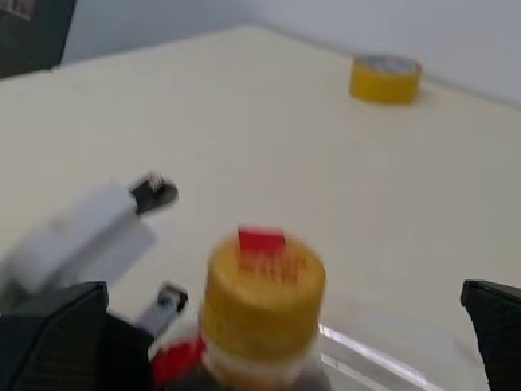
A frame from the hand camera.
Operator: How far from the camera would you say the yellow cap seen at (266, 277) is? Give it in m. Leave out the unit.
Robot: 0.125
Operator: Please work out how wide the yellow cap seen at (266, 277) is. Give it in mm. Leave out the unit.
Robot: 28
